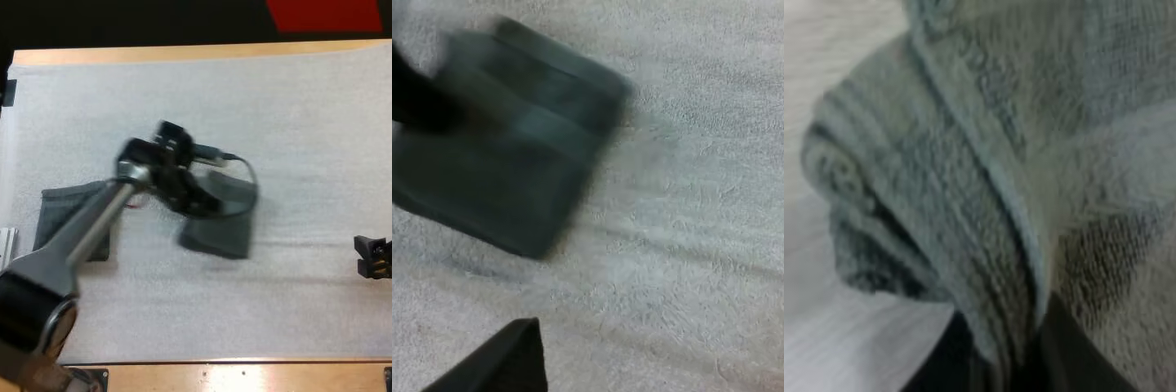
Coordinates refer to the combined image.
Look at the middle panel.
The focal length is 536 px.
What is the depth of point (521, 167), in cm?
43.9
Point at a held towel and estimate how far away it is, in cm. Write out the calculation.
Pixel: (504, 172)
Opposite edges: (453, 228), (552, 40)
Size in the image = √((552 − 453)² + (228 − 40)²) = 212 px
True size ≈ 18.2 cm
Distance from the camera = focal length × true size ÷ size in the image = 536 × 18.2 ÷ 212 = 46.0 cm
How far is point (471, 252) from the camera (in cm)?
42.8
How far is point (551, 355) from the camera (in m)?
0.389
